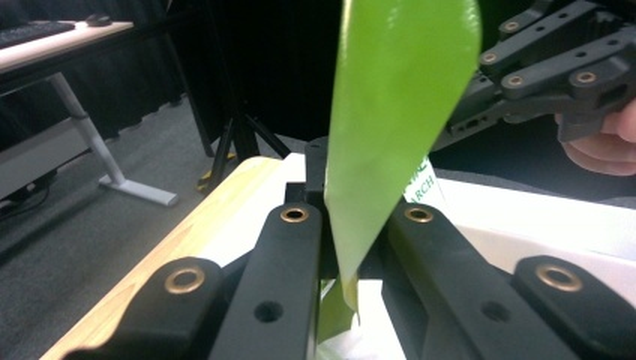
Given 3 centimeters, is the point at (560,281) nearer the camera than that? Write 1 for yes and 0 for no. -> 0
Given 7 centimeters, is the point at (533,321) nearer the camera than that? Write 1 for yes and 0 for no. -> 1
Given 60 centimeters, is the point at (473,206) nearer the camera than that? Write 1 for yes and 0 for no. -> 1
